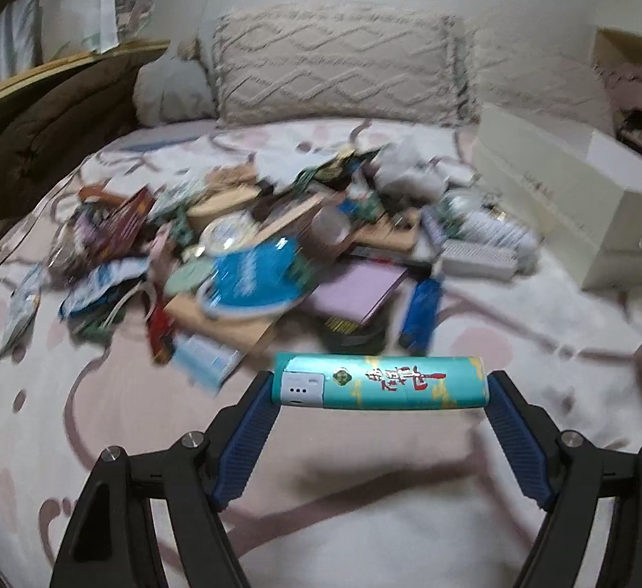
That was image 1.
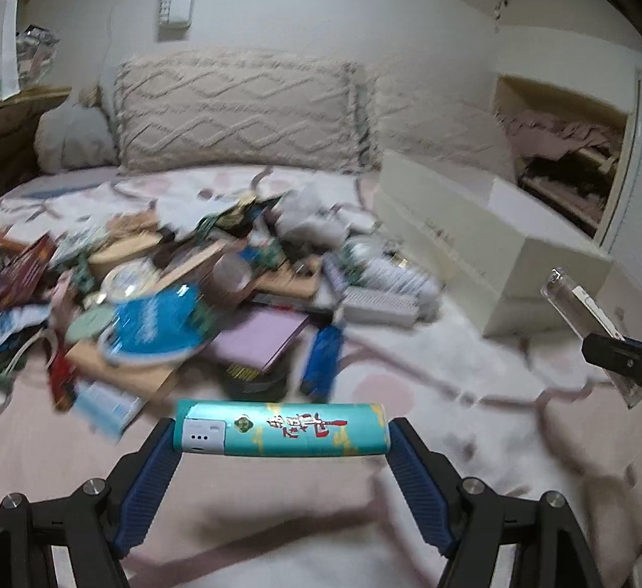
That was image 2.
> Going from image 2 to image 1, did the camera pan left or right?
left
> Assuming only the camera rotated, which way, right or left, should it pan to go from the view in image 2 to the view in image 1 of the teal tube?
left
